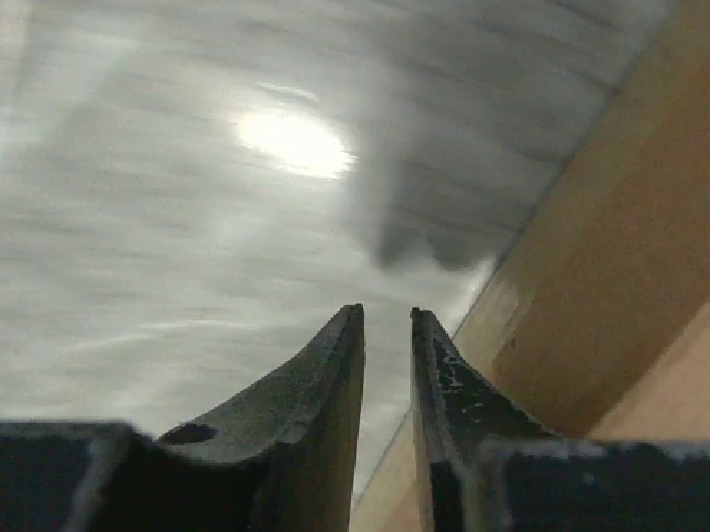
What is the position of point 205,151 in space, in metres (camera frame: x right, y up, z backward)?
(-0.036, 0.028, -0.152)

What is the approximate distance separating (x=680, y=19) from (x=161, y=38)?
10.9 cm

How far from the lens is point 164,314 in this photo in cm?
18.4

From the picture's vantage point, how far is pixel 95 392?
0.675ft

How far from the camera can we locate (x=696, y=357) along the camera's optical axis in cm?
9.2

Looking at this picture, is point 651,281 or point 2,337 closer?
point 651,281

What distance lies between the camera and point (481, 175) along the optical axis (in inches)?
5.74

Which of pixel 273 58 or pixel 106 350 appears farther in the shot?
pixel 106 350

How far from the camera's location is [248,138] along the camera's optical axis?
0.488 feet

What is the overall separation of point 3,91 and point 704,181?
0.496 ft

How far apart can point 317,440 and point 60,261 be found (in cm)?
12.6

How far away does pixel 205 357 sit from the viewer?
191 millimetres

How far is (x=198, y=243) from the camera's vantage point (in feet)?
0.550

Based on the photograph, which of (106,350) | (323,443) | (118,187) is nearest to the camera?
(323,443)

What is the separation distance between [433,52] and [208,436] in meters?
0.093

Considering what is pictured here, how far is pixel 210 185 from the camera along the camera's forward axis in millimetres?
157

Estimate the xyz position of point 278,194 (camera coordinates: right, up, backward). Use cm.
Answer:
(-1.9, 1.8, -15.6)

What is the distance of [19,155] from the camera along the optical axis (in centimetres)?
16.0

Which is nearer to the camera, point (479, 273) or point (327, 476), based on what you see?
point (327, 476)

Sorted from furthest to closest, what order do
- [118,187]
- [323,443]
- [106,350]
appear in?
[106,350] > [118,187] > [323,443]

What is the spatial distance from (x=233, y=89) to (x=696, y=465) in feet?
0.427

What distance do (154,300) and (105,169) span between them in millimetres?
40

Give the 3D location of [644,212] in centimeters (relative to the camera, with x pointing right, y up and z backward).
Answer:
(5.0, 0.9, -10.2)
